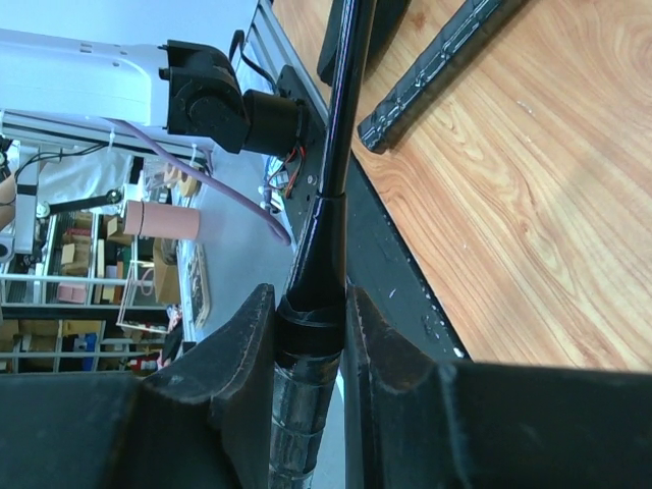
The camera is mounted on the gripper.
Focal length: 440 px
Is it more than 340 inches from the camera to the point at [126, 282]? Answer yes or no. no
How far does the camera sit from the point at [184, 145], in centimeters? I'd say 78.0 centimeters.
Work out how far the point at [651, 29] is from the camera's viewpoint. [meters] Approximately 0.191 meters.
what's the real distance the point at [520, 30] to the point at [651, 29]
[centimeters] My estimate is 7.1 centimeters.
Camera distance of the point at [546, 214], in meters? That's 0.226 meters.
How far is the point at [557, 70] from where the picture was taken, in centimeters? I'd say 22.7 centimeters.
